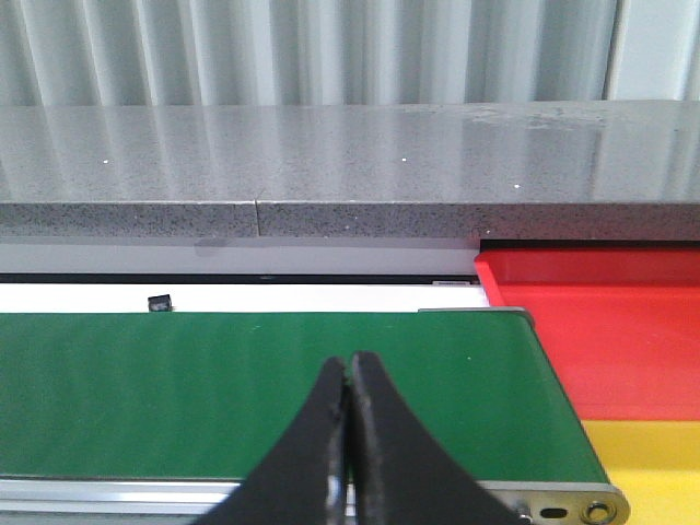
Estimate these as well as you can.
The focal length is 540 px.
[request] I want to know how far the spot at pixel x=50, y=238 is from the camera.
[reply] Approx. 22.2 inches
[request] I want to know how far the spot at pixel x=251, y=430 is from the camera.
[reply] Approx. 10.9 inches
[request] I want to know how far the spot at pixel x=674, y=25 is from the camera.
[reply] Approx. 36.1 inches
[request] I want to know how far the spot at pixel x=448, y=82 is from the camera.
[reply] Approx. 40.0 inches
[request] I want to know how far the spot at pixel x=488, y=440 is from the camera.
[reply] Approx. 10.4 inches
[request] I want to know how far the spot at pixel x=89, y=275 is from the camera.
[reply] Approx. 23.2 inches
